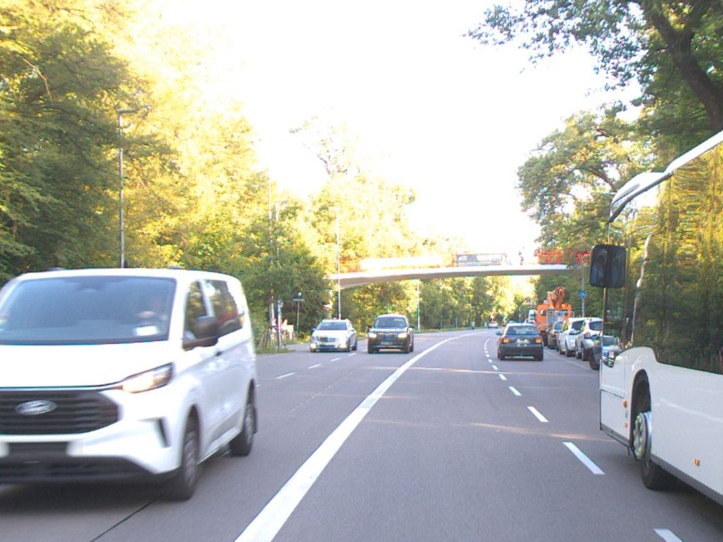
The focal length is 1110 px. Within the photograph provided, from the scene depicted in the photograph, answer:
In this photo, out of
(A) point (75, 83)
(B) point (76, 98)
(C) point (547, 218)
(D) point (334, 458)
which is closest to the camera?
(D) point (334, 458)

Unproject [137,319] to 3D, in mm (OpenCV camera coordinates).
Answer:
(-2363, 498, 11952)

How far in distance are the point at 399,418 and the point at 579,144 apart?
5528cm

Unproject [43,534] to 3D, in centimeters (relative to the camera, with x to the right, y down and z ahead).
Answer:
(-228, 181, 811)

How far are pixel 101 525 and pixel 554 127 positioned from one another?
69244mm

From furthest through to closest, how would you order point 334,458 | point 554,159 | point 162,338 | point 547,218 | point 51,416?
point 547,218 > point 554,159 > point 334,458 > point 162,338 > point 51,416

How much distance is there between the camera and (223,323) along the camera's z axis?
418 inches

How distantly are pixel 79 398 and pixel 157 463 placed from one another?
2.73 feet

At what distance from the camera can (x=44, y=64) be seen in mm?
31731

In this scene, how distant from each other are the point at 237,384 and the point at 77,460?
233 centimetres

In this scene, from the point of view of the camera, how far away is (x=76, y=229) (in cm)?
4230

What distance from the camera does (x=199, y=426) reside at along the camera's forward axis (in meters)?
9.87

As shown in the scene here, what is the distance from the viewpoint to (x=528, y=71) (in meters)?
26.4

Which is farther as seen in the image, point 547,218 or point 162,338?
point 547,218

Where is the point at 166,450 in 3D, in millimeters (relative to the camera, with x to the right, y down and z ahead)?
(-1662, 1469, 9606)

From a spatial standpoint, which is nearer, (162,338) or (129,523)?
(129,523)

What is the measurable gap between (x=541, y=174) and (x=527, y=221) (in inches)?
269

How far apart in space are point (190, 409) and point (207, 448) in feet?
1.68

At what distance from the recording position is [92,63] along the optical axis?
1193 inches

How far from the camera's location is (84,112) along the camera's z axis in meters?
33.6

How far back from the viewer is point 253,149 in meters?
72.7

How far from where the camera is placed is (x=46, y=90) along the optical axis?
112 feet

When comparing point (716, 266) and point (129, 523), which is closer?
point (129, 523)
